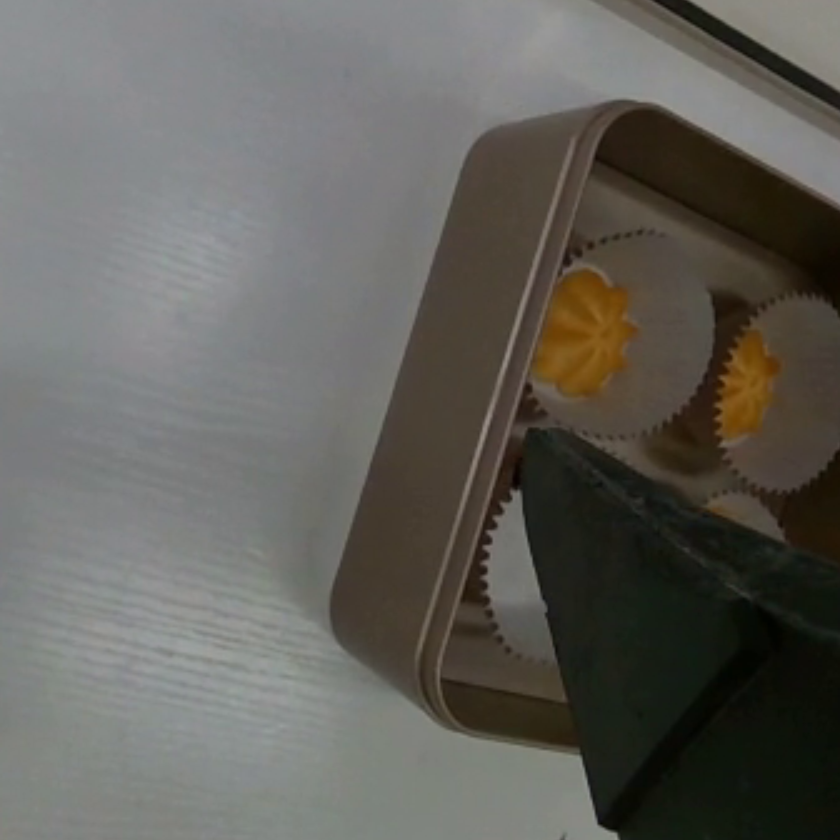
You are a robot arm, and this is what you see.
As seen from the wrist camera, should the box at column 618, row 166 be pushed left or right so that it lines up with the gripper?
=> Left.
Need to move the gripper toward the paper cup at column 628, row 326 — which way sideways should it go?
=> Right.
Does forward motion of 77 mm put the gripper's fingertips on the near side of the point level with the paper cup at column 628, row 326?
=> Yes.
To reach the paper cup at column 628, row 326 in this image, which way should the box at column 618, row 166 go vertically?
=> Down.
